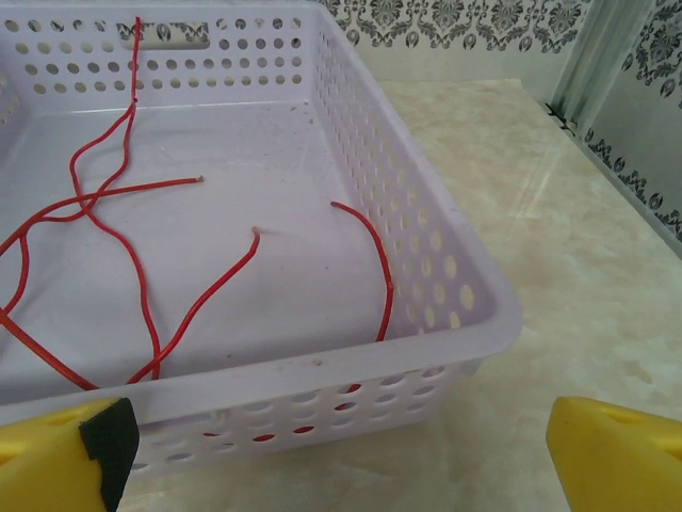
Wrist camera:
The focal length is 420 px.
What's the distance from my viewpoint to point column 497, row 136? ~37.1 centimeters
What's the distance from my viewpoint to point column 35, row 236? ~24.4 centimeters
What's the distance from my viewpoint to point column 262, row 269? ~23.9 centimeters
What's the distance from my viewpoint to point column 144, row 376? ~18.8 centimeters
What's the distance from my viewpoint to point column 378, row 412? ~15.8 centimeters
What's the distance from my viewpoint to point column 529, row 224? ~28.6 centimeters
